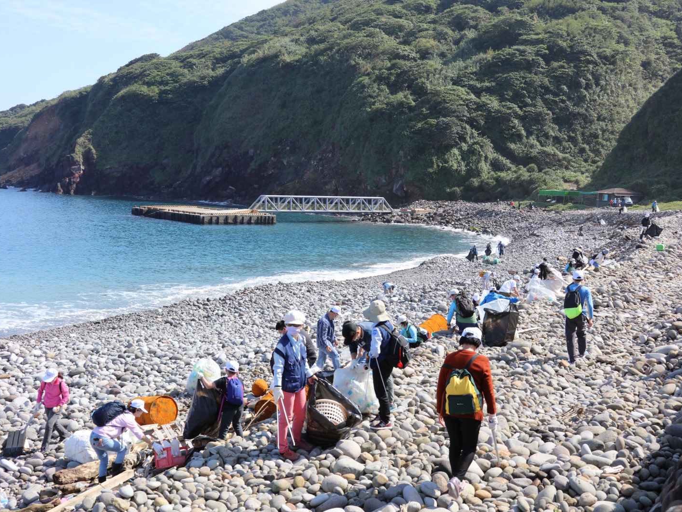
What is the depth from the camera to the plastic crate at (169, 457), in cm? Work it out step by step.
Edge pixels: (154, 459), (185, 455)
Actual span parallel to the image plane ≈ 38.0 cm
Apparent span = √((185 - 154)² + (459 - 455)²) = 31 px
Focal length ≈ 500 px
Depth = focal length × actual span / apparent span = 500 × 38.0 / 31 = 612.9 cm
